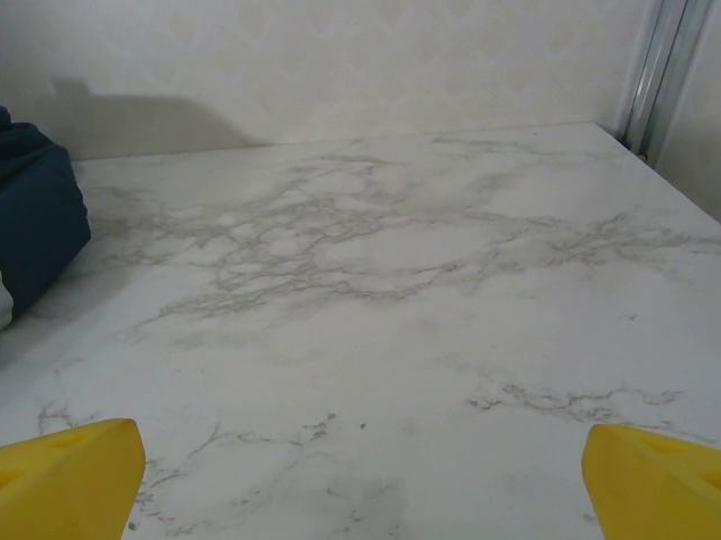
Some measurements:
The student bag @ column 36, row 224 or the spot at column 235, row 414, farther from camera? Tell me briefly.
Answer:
I think the student bag @ column 36, row 224.
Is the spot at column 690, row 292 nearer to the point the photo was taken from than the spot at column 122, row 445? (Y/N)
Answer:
N.
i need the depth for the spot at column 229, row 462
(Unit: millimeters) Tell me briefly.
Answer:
Its depth is about 193 millimetres.
